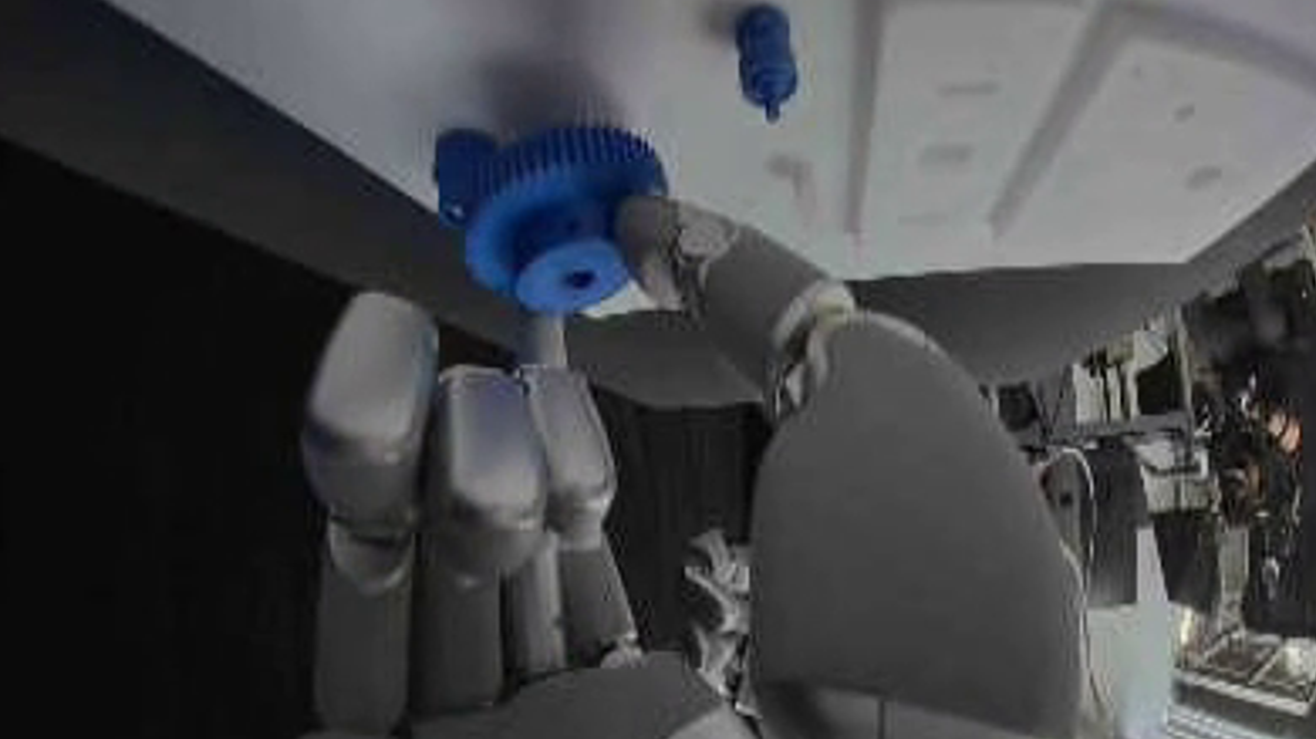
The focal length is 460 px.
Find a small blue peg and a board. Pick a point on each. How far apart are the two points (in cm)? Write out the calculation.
Small blue peg: at (764, 55), depth ~ 8.8 cm
Board: at (973, 48), depth ~ 8.0 cm
Offset in the image plane ~ 5.3 cm
Depth offset = 8.8 - 8.0 = 0.8 cm
Straight-line distance = sqrt(offset in the image plane**2 + depth offset**2) = sqrt(5.3**2 + 0.8**2) = 5.4 cm
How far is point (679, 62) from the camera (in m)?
0.106
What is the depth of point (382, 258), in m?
0.228
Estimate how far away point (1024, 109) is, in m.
0.093
